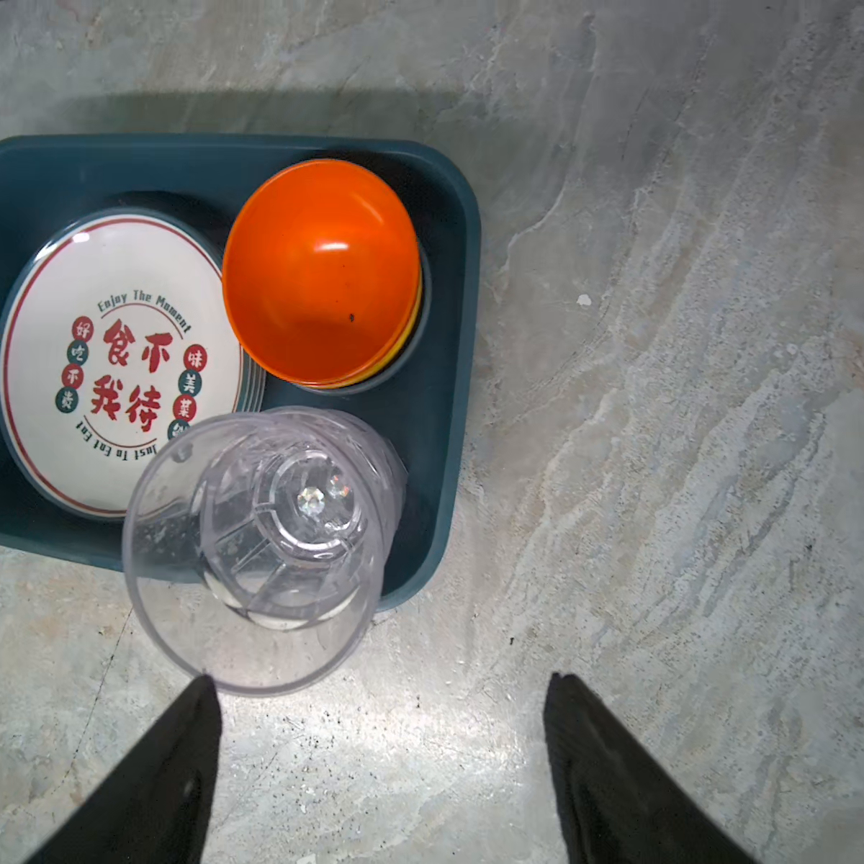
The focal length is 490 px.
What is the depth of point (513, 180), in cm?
32.8
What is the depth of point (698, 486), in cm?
30.1
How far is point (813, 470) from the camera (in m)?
0.289
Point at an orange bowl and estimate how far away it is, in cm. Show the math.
Location: (321, 256)
Endpoints: (222, 273), (420, 273)
Size in pixels = 420 - 222 = 198 px
Actual size ~ 11.2 cm
Distance = focal length * actual size / size in pixels = 490 * 11.2 / 198 = 27.7 cm
